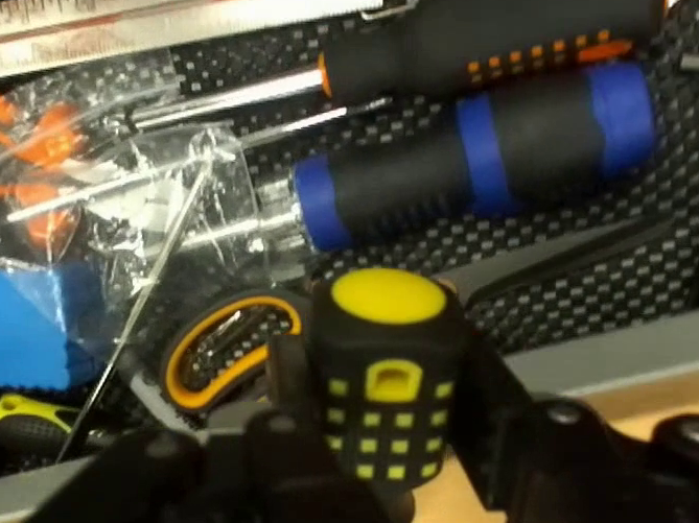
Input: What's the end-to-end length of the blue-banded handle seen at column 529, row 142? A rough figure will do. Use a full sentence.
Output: In real life, the blue-banded handle seen at column 529, row 142 is about 4 inches long.
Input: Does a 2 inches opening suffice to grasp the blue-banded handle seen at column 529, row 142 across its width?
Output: Yes.
